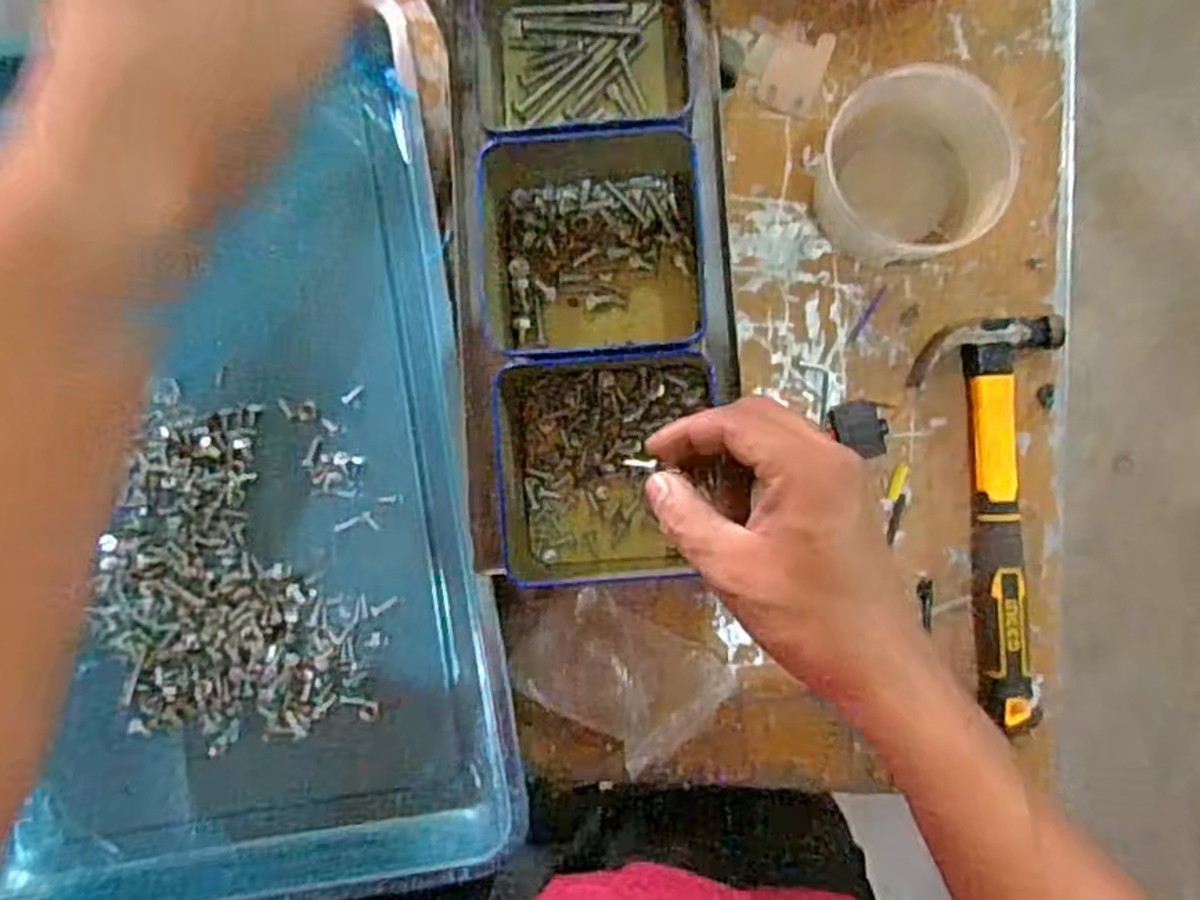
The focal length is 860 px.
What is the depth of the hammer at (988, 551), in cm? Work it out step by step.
Edge pixels: (1033, 317), (1007, 735)
Actual size parallel to the image plane ≈ 28.5 cm
Size in the image = √((1033 - 1007)² + (735 - 317)²) = 419 px
Depth = focal length · actual size / size in the image = 860 · 28.5 / 419 = 58.5 cm
